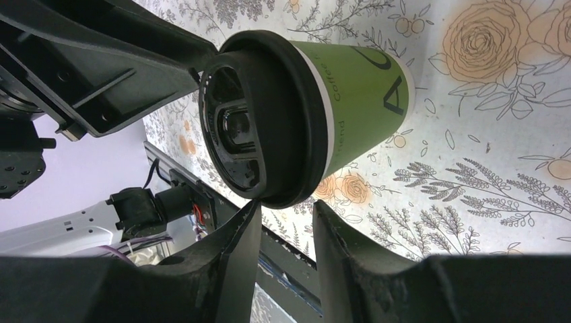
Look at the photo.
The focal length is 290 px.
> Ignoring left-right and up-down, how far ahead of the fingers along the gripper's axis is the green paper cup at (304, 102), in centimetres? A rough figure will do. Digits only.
1
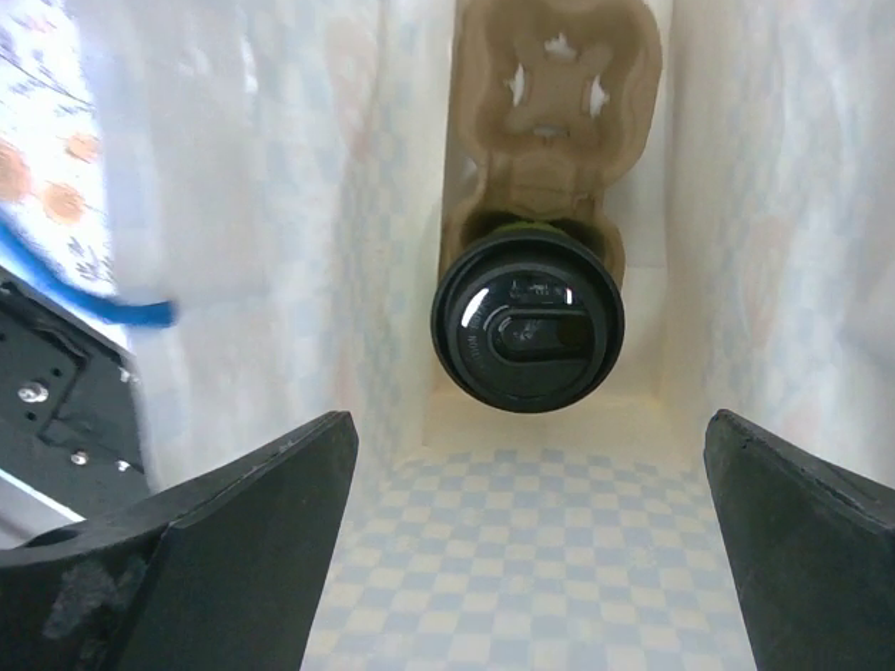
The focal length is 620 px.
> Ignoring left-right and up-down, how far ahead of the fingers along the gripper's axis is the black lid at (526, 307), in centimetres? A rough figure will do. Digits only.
10
